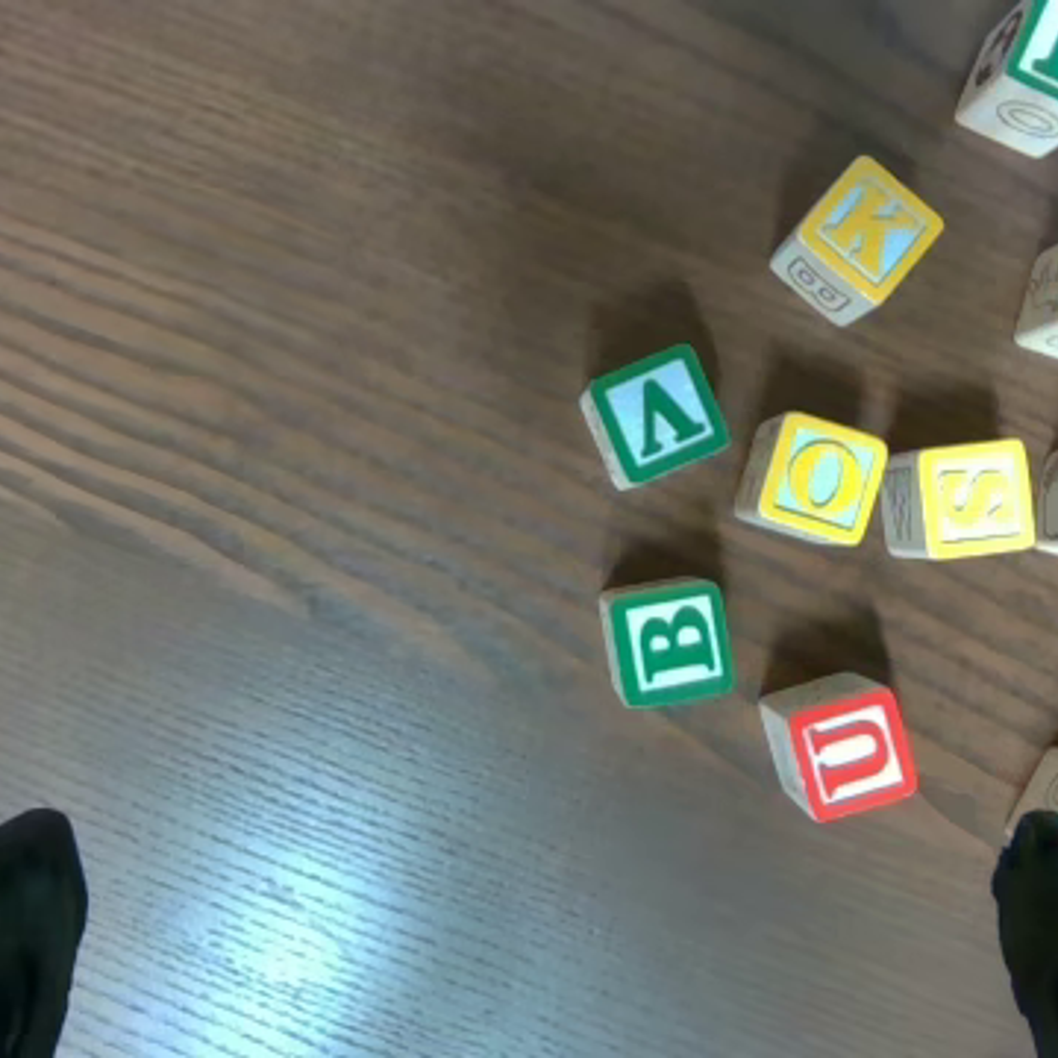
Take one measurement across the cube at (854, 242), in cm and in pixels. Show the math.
Physical size ≈ 2.9 cm
Edges: (816, 209), (898, 280)
Size in the image = sqrt((898 - 816)^2 + (280 - 209)^2) = 108 px
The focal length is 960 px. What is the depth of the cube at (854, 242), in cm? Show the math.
Distance from the camera = focal length * physical size / size in the image = 960 * 2.9 / 108 = 25.8 cm
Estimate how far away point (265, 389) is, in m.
0.283
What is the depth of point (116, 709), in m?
0.282
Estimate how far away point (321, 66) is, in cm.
28.4
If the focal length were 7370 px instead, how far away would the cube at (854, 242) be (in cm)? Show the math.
Distance from the camera = focal length * physical size / size in the image = 7370 * 2.9 / 108 = 197.9 cm
